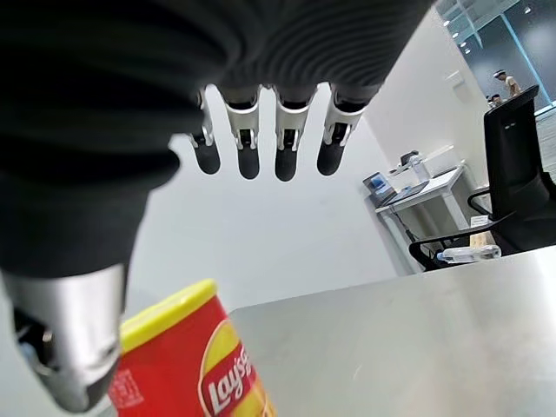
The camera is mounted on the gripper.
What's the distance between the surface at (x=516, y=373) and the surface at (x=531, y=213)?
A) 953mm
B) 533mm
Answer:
A)
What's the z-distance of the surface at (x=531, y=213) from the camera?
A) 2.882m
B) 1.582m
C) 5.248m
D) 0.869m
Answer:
D)
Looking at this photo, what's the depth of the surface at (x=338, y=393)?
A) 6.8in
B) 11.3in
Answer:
B)
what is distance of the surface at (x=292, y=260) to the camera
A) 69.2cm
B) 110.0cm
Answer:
B)
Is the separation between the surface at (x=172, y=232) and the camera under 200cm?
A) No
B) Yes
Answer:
B)
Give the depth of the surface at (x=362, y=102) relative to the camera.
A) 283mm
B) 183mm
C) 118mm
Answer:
C)
